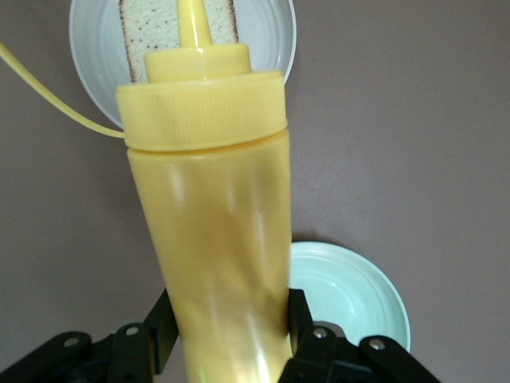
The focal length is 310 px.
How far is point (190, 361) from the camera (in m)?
0.126
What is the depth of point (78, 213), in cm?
30.8
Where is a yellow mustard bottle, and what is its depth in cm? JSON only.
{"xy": [205, 121], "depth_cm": 7.6}
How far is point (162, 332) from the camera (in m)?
0.128
